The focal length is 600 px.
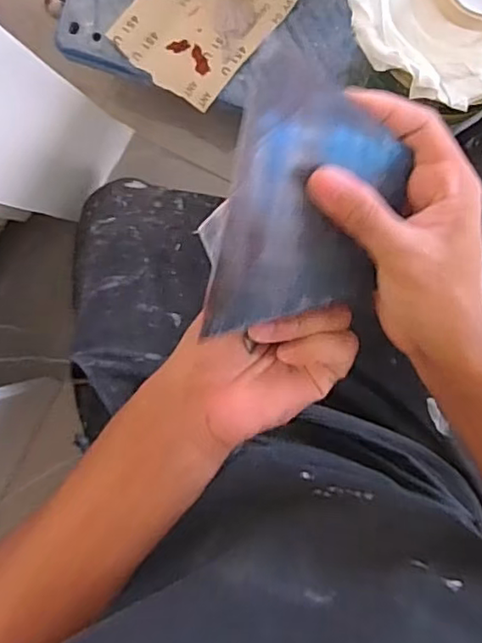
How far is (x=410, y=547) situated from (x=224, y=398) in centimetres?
16.5

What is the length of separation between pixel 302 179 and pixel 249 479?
0.755 ft

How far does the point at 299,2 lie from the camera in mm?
668

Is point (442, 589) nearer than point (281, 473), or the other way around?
point (442, 589)

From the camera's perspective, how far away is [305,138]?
280 mm

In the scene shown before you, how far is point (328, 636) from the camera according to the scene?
338mm

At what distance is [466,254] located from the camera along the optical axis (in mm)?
298

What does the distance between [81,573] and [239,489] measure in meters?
0.11

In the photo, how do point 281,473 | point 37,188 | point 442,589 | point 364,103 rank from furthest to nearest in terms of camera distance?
point 37,188, point 281,473, point 442,589, point 364,103

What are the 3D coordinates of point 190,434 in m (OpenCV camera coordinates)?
(-0.025, 0.057, 0.347)

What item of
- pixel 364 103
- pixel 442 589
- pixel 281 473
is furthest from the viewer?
pixel 281 473

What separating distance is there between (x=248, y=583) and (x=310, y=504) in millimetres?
67

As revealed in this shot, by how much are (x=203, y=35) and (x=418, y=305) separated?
0.54m

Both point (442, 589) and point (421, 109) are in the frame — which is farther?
point (442, 589)

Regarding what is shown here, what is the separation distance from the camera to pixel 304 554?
0.40 m

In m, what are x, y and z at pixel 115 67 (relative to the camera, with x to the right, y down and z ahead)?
(-0.155, -0.318, 0.714)

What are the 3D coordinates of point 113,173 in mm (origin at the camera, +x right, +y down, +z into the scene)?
(-182, -219, 860)

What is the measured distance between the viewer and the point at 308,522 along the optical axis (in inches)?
16.57

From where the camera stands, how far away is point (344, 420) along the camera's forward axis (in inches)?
20.99

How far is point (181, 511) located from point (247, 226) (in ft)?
0.56

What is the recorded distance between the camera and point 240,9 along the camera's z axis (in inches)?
26.77

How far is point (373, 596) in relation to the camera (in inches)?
14.51
